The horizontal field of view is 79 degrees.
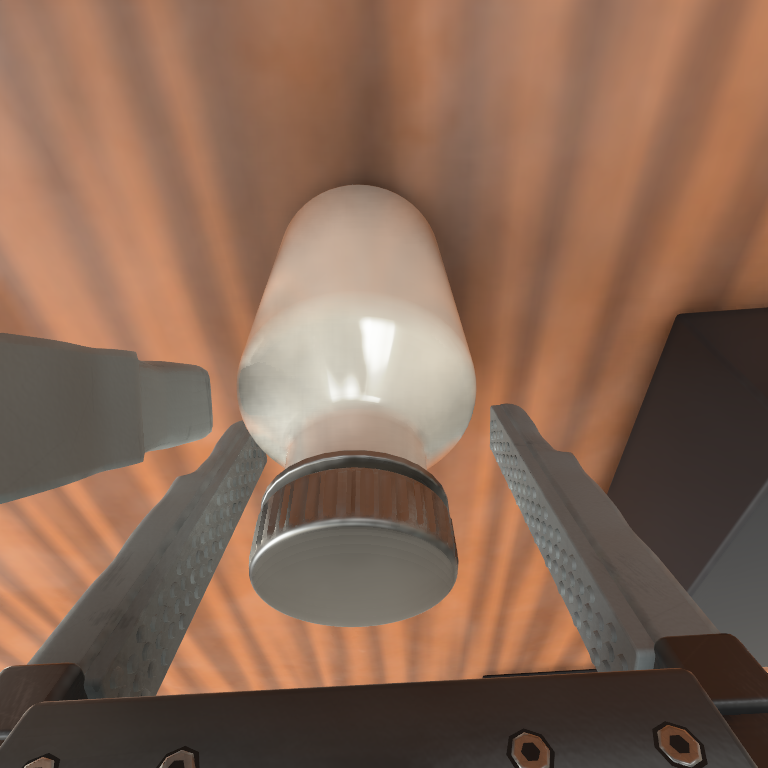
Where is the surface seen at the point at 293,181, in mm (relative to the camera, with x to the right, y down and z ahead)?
(-29, -65, 149)

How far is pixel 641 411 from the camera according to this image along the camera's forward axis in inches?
8.48

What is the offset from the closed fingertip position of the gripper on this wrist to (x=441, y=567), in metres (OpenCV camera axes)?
(0.012, 0.011, -0.095)

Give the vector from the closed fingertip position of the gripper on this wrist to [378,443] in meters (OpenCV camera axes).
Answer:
(0.002, -0.008, -0.087)

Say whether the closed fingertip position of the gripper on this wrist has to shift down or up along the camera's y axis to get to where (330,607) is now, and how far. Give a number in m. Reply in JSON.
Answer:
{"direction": "down", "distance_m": 0.021}

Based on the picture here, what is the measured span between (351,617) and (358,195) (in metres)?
0.113

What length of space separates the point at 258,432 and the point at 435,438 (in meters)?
0.039

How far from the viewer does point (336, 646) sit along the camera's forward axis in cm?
37.8

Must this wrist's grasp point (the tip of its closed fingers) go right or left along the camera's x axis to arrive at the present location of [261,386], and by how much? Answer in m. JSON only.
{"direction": "left", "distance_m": 0.022}

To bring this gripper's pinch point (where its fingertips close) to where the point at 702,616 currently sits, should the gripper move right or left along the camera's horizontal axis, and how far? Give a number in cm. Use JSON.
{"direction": "right", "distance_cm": 5.4}

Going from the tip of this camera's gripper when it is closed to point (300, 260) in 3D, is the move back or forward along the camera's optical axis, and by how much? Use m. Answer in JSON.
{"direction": "back", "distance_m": 0.056}

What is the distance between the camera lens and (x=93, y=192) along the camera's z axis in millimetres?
150

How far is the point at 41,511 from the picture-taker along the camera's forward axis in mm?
254

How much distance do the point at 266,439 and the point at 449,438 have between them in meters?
0.040

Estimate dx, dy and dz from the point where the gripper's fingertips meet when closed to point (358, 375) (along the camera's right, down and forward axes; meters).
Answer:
(-0.002, -0.019, -0.080)

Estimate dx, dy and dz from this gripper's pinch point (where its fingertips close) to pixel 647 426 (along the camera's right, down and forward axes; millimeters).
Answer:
(122, 2, 44)

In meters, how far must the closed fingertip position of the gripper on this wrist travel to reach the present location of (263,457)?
0.041

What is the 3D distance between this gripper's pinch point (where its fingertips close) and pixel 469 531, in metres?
0.143

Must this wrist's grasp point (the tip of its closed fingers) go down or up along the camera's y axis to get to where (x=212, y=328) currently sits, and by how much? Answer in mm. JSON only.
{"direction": "up", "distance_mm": 40}

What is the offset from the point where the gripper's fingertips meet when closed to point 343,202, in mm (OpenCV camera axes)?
(-9, -70, -33)
